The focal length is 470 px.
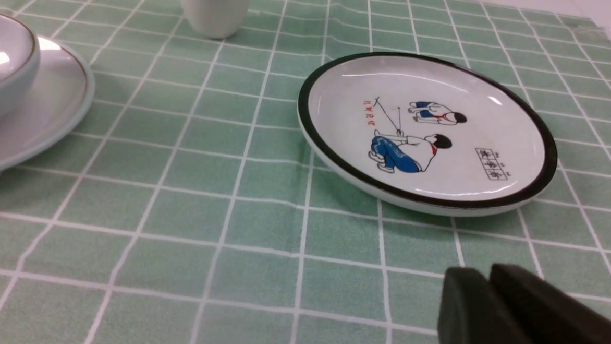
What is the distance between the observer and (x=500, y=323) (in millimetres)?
83

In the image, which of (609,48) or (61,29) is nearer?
(61,29)

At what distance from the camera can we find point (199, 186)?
0.31m

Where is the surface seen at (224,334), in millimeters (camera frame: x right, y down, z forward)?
(-40, 82, 238)

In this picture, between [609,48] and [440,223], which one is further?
[609,48]

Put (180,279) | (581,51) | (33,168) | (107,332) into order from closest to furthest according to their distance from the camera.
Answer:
(107,332) < (180,279) < (33,168) < (581,51)

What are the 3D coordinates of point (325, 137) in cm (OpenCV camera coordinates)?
(1.5, -2.5, 34.6)

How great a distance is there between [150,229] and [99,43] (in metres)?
0.23

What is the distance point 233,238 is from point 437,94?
23.5 cm

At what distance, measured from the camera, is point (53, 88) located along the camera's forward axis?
1.155 feet

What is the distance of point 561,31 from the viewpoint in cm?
57.2

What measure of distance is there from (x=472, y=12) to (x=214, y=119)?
381mm

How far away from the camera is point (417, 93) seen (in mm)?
417

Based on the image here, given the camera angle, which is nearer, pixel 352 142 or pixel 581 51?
pixel 352 142

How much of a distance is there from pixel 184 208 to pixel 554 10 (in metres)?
0.57

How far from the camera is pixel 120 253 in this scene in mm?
266

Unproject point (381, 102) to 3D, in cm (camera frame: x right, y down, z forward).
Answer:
(6.5, -5.9, 40.0)

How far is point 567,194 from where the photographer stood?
0.35 m

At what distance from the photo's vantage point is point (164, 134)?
0.35 m

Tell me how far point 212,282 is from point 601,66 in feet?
1.60

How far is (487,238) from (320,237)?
11.1cm

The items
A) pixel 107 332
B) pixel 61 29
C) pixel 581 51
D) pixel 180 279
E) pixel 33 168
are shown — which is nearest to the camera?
pixel 107 332

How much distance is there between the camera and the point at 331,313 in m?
0.25
